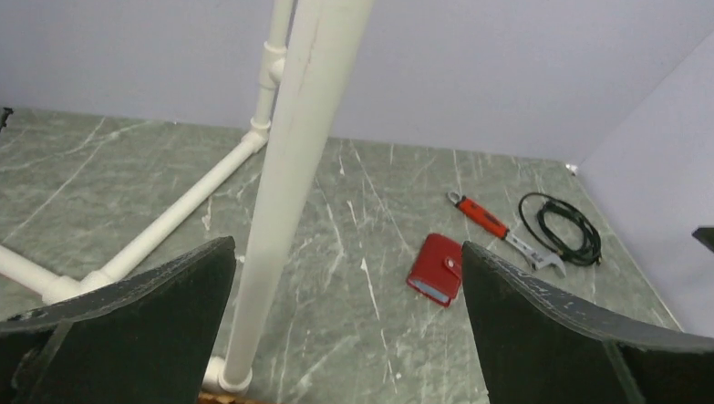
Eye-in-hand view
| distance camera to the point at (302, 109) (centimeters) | 15.7 |
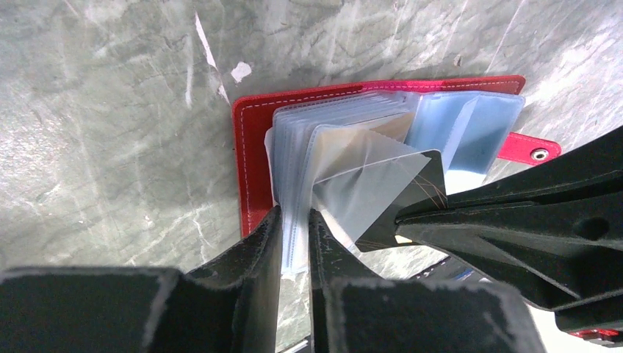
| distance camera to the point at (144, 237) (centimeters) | 14.0 |
